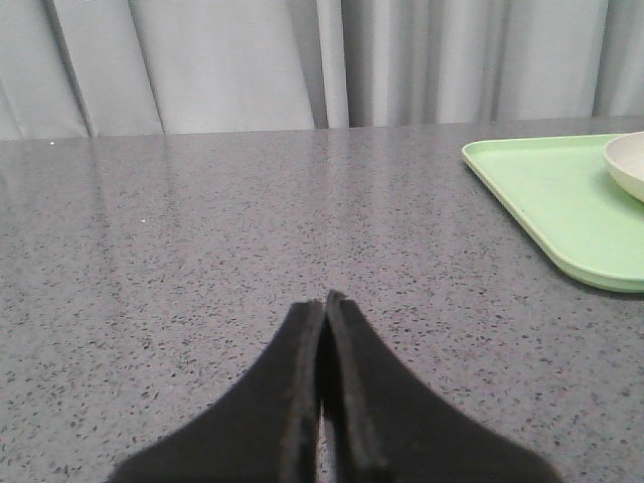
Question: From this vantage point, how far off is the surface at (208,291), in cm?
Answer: 29.0 cm

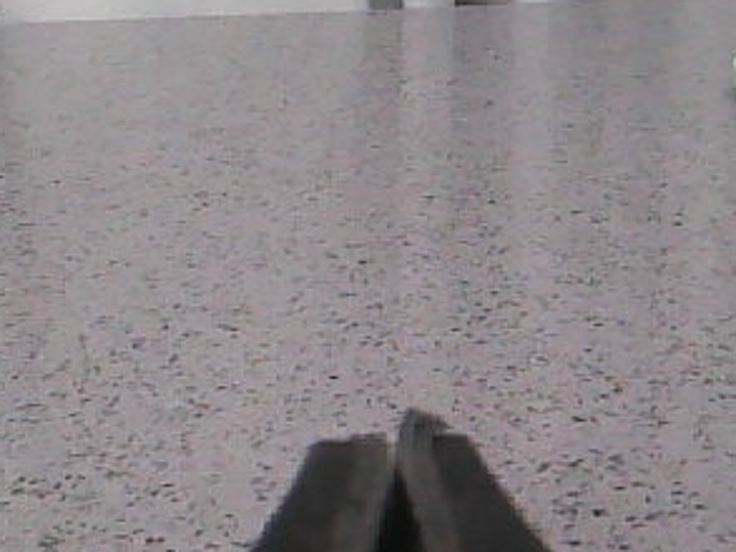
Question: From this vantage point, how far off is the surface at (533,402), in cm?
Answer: 28.8 cm

